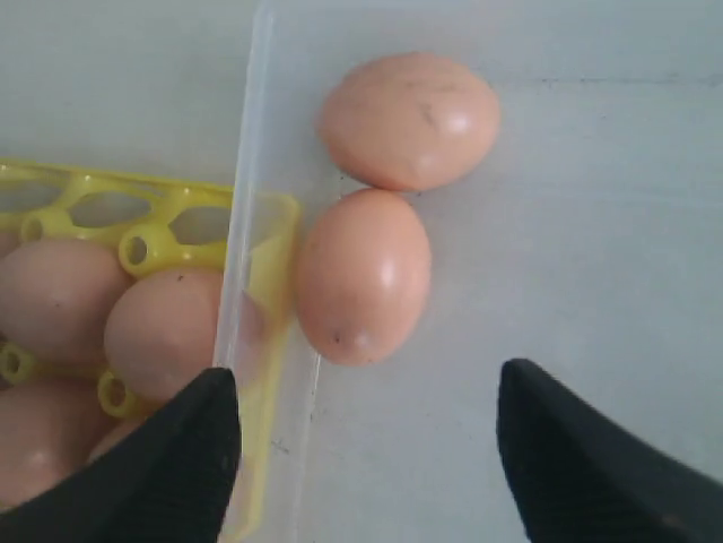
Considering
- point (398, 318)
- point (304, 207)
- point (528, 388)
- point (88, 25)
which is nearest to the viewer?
point (528, 388)

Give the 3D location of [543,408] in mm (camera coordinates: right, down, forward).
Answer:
(31, 27, 94)

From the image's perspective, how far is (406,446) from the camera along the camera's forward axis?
7.61 inches

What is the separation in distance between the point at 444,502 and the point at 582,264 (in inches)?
3.58

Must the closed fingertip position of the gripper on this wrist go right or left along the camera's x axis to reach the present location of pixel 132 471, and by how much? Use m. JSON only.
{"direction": "left", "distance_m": 0.033}

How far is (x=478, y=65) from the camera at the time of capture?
0.194m

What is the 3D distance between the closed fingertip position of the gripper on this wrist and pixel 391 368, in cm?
7.7

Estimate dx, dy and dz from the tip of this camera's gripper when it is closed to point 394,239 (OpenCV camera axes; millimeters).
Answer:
(9, -37, 45)

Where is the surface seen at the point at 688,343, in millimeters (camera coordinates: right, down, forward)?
(96, 27, 164)

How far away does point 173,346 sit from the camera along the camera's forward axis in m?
0.156

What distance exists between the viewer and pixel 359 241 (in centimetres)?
16.5

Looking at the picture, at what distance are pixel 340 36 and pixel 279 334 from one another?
0.117 m

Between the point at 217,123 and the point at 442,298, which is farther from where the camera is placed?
the point at 217,123

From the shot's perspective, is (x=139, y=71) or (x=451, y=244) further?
(x=139, y=71)

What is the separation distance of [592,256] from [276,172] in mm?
122

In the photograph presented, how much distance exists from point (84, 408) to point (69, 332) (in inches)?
1.15

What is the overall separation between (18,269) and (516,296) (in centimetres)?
15.9

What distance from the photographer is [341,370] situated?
0.665ft

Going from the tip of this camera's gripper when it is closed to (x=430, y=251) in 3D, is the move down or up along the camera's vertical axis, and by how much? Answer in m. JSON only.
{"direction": "up", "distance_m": 0.033}

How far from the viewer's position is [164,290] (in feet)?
0.541

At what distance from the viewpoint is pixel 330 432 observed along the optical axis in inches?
8.00

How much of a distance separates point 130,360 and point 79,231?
7.0 cm

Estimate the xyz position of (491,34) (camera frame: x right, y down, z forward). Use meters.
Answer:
(0.046, -0.074, 0.194)

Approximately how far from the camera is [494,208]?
0.608 ft

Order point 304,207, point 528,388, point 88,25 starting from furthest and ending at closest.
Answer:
point 88,25 > point 304,207 > point 528,388

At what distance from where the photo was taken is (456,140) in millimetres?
158

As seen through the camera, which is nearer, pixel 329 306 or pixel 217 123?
pixel 329 306
